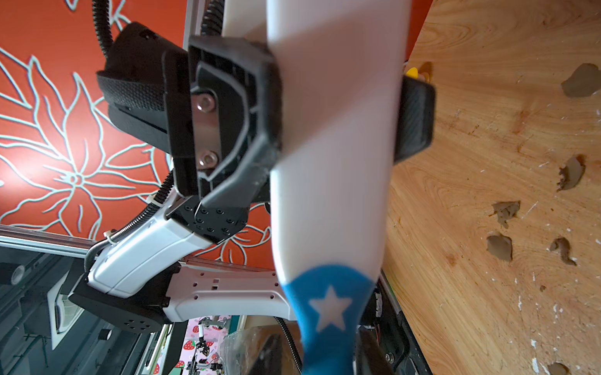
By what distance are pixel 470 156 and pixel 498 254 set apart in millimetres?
126

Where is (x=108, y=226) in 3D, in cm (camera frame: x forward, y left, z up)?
(69.1, 47.8, -9.3)

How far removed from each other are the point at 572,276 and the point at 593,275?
13 mm

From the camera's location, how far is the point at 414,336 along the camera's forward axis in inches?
13.85

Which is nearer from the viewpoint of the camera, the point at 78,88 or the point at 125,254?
the point at 125,254

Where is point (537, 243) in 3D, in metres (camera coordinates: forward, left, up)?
(0.226, -0.224, -0.049)

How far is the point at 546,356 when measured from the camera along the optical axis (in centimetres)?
19.8

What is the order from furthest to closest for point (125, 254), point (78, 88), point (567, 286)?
point (78, 88)
point (125, 254)
point (567, 286)

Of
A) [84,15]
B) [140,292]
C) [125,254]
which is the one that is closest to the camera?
[125,254]

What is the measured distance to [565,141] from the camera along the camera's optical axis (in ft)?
0.735

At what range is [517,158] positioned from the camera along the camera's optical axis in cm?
26.4

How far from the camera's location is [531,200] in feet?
0.788

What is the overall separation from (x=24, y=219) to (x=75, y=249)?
4.84 inches

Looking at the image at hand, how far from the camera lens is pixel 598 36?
0.219 meters

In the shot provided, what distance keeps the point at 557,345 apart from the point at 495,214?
4.80 inches

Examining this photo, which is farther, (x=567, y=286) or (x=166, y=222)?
(x=166, y=222)

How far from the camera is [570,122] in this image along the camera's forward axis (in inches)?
8.83

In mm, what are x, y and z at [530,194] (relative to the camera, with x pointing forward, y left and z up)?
(243, -231, -7)

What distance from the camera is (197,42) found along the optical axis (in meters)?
0.110

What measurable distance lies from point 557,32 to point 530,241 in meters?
0.204

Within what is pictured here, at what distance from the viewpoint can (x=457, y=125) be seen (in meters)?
0.362

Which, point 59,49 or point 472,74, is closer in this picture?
point 472,74

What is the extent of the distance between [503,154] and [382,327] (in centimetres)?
30.0
